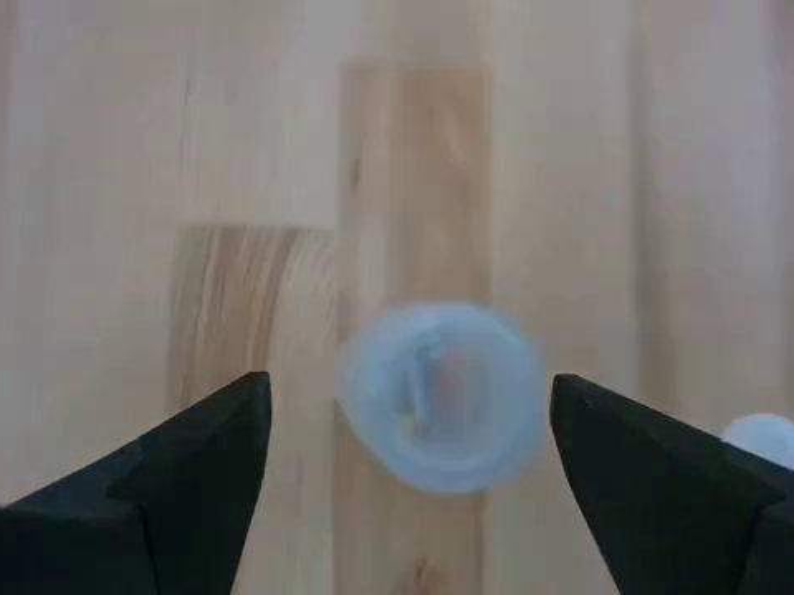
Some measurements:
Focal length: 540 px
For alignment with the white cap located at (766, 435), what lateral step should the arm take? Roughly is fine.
Estimate: 10 centimeters to the right.
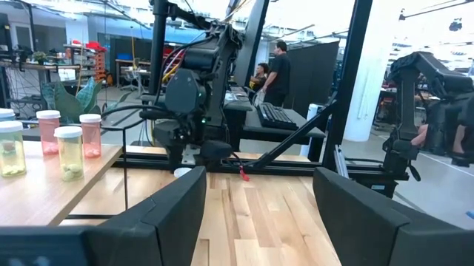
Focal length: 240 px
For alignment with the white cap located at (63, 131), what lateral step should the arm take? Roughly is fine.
Estimate: 22 centimeters to the left.
